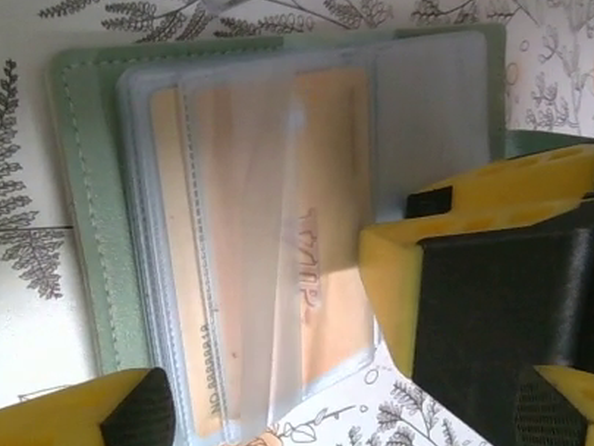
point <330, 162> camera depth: 15.2 cm
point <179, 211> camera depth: 13.1 cm
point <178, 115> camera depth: 12.5 cm
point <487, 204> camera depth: 17.0 cm
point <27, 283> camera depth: 12.2 cm
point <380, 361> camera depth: 20.6 cm
